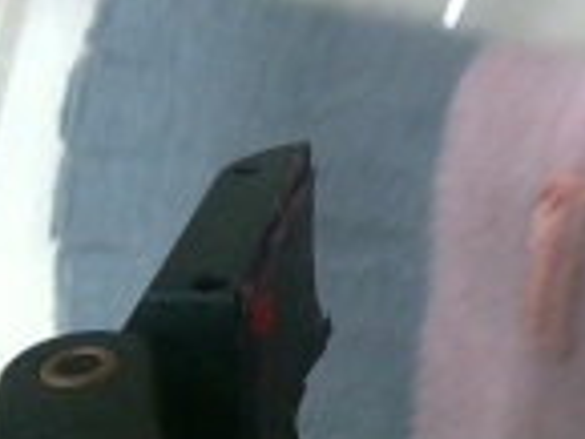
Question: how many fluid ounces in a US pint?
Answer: 16 US fluid ounces

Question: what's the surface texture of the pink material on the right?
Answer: It looks soft and fuzzy, like a fleecy or towel-like fabric.

Question: Would the grey-and-pink folded cloth near 405,283 be farther from the viewpoint than the spot at 151,155?
Answer: no

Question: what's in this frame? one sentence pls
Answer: A dark gripper finger is seen over a blue-grey cloth area, with a fuzzy pink cloth area on the right and a pale surface around the edges.

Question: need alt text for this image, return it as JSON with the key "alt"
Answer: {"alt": "Blurry wrist-camera view of a dark gripper finger above blue-grey and pink fabric"}

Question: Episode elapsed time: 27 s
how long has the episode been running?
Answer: The episode has been running for 27 seconds.

